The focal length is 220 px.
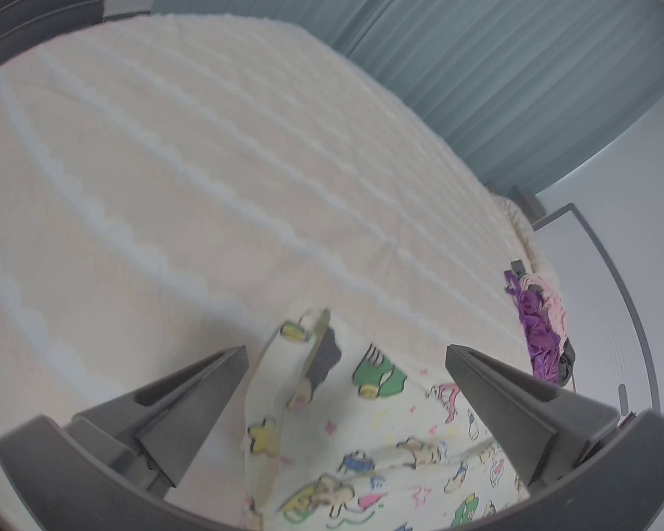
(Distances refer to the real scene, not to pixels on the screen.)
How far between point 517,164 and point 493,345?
1667 millimetres

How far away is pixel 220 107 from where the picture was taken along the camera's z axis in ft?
0.653

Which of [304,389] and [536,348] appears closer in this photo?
[304,389]

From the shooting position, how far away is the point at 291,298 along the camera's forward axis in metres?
0.157

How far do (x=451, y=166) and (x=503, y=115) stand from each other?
84.0 cm

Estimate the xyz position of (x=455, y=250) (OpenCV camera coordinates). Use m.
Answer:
(0.227, -0.025, 0.368)

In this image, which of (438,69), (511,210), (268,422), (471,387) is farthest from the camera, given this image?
(511,210)

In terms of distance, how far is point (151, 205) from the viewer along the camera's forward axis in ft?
0.409

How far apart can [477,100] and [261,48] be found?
1.293 m

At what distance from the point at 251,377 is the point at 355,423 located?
74mm

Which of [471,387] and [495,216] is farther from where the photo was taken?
[495,216]

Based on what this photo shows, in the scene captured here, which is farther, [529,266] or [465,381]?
[529,266]

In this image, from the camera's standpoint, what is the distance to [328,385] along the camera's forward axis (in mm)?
133

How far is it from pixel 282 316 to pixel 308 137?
0.235m

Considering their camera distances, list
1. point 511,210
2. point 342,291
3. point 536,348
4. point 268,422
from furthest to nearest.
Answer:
point 511,210 > point 536,348 > point 342,291 > point 268,422

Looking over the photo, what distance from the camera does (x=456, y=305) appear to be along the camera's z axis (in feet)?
0.936

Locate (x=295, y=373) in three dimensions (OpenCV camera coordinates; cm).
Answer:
(-2.3, 6.7, 13.0)

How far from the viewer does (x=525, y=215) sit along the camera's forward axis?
1259 mm

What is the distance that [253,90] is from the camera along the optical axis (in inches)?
9.81

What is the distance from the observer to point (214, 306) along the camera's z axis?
0.413 ft

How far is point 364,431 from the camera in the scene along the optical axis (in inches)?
5.08

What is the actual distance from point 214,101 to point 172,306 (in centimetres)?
23.6

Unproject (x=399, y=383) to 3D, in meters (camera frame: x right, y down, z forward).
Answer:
(0.049, 0.090, 0.151)
